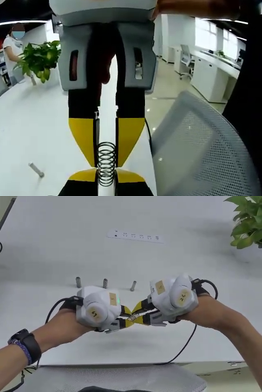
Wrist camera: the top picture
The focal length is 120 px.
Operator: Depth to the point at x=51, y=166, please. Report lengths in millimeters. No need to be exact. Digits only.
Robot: 216
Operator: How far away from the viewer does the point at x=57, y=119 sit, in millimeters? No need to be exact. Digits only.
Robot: 382
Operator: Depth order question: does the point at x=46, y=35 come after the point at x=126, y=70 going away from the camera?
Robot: yes
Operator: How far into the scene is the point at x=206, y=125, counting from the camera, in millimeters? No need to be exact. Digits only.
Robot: 204
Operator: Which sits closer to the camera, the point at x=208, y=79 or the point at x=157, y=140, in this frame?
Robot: point at x=157, y=140
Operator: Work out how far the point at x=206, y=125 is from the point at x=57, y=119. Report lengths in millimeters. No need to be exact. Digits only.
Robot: 459
